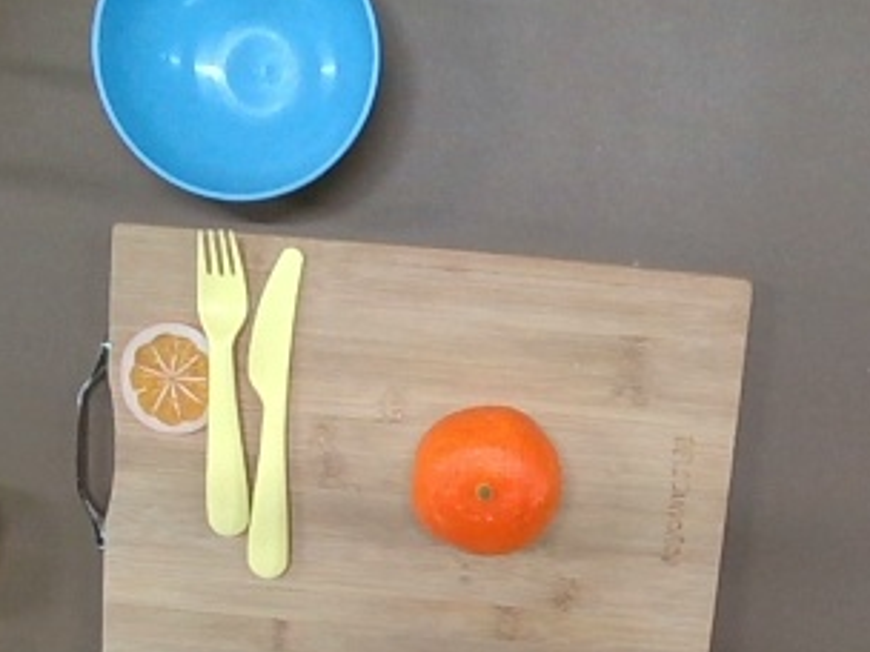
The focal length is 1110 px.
### The tray seen at (622, 358) is fixed in place; which horizontal direction should the orange seen at (487, 467) be shifted to reach it?
[a] right
[b] left
a

### From what you can see, is the orange seen at (487, 467) too wide to fit between fingers opened to 49 mm?
[a] Yes
[b] No
a

### From the orange seen at (487, 467), which vertical direction in the image leads to the tray seen at (622, 358)? Choose up or down.
[a] up
[b] down
a

